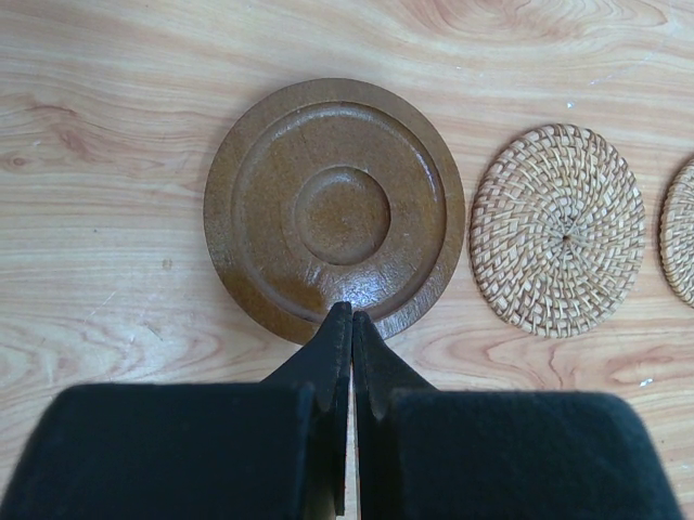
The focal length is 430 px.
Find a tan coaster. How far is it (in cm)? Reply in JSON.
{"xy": [557, 232], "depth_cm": 20.9}
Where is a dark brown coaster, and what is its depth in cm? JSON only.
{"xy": [336, 203], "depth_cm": 17.6}
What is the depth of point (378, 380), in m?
0.082
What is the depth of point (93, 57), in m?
0.151
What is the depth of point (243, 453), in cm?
3.0
